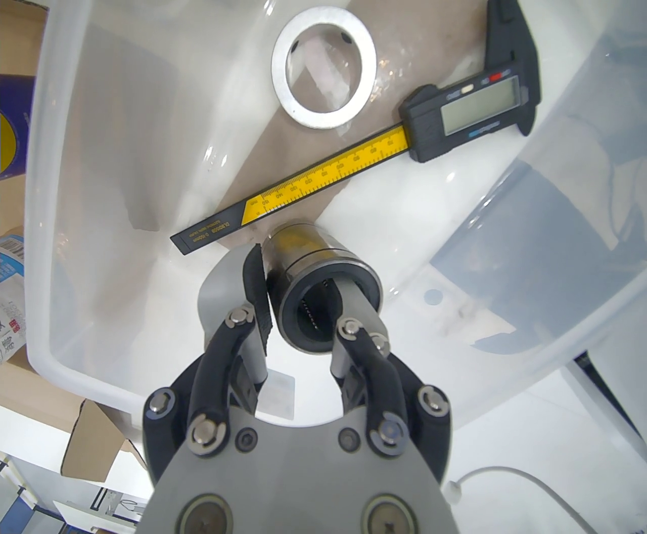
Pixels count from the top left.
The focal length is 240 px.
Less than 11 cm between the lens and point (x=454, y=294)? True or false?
false

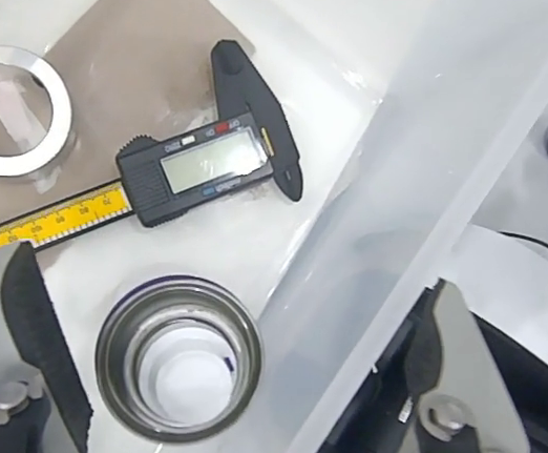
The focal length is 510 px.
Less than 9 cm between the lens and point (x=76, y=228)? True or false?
false

